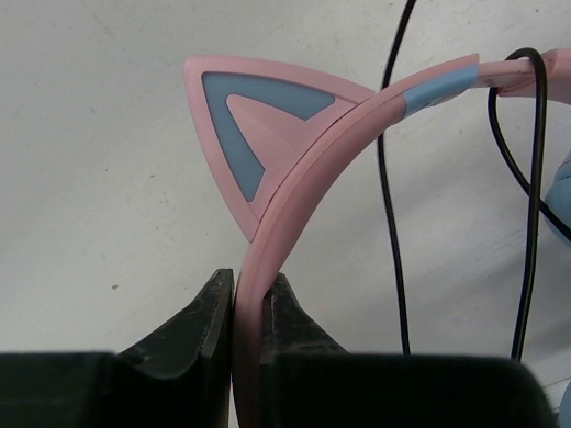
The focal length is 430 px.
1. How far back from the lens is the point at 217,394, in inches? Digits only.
3.0
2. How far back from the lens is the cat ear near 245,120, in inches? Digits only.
4.7
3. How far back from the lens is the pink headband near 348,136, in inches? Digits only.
4.7
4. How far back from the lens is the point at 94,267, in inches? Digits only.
14.9
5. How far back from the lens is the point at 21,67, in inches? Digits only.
15.2
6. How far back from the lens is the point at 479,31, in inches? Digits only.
10.4
